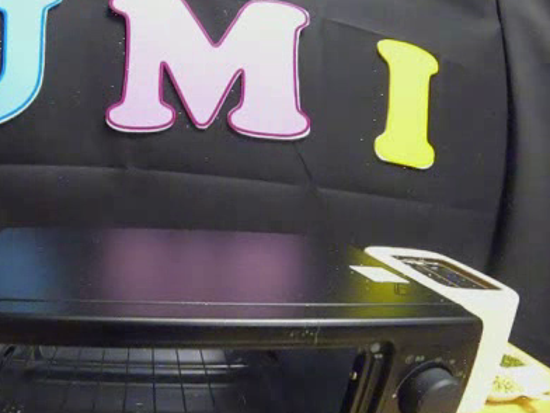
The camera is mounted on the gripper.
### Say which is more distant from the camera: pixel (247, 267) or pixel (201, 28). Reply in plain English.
Checking pixel (247, 267) against pixel (201, 28), the farther from the camera turns out to be pixel (201, 28).

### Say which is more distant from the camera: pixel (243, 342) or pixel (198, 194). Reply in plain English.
Checking pixel (243, 342) against pixel (198, 194), the farther from the camera turns out to be pixel (198, 194).

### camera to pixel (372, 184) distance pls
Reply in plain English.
The depth of pixel (372, 184) is 927 mm.

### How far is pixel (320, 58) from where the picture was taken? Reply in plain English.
Pixel (320, 58) is at a depth of 866 mm.

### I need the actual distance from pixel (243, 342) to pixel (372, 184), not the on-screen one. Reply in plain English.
The segment joining pixel (243, 342) and pixel (372, 184) has a length of 763 mm.

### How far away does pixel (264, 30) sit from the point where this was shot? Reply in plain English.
The depth of pixel (264, 30) is 819 mm.

